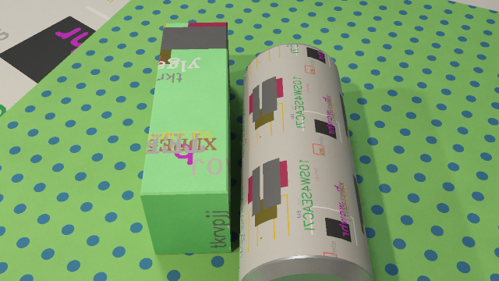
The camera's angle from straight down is 43°.
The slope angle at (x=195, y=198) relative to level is 90°.
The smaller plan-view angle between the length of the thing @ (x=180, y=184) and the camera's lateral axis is 88°.
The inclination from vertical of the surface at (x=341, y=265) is 40°.
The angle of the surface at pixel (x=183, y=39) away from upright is 90°.
